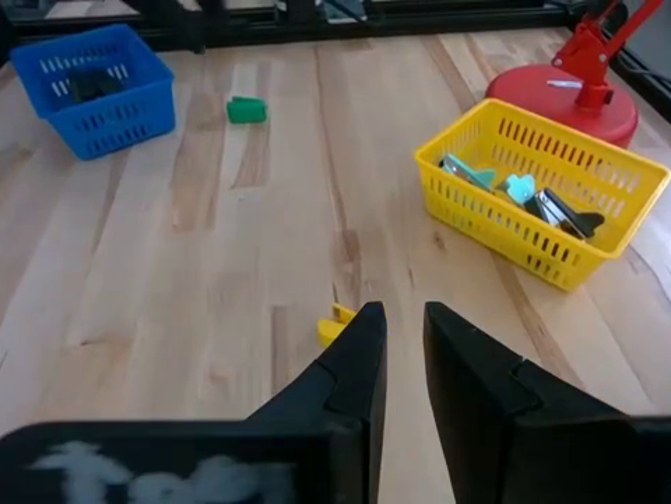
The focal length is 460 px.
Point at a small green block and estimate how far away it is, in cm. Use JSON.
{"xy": [248, 109], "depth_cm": 44.8}
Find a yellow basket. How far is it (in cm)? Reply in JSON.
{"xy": [607, 181], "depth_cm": 34.9}
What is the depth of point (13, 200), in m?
0.38
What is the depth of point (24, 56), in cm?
43.9
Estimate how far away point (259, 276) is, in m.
0.33
